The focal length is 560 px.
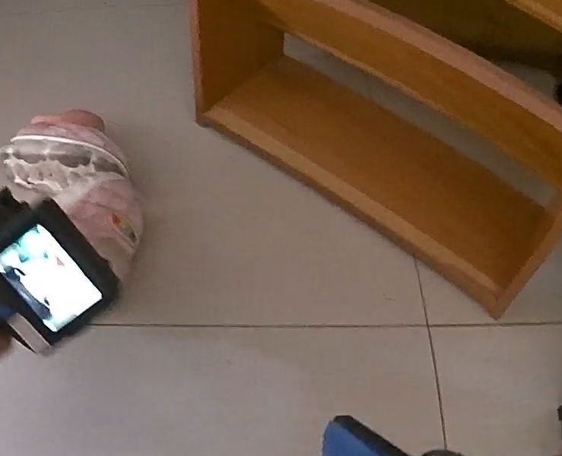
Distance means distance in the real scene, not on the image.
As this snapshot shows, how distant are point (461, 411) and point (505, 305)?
0.379ft

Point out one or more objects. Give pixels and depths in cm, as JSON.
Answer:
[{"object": "slippers", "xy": [75, 181], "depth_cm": 53.4}]

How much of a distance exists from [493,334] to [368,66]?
29.2 cm

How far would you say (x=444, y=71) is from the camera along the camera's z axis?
446mm

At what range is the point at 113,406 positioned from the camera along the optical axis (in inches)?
17.81

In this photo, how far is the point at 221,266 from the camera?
1.822ft

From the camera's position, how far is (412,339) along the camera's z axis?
52.7cm

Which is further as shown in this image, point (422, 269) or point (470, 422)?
point (422, 269)

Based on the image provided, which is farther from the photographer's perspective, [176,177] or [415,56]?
[176,177]

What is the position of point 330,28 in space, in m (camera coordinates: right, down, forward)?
(0.054, -0.189, 0.516)

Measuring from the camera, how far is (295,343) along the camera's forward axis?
51.2 centimetres

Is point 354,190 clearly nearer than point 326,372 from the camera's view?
No

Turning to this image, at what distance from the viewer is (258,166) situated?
2.110 ft

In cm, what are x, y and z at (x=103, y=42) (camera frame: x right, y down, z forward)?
(-25.0, -27.9, 77.7)

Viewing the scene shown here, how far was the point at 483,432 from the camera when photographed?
0.477 metres

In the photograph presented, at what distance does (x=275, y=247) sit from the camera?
0.576 m

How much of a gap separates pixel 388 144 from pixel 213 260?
253 millimetres

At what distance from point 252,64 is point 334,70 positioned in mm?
126
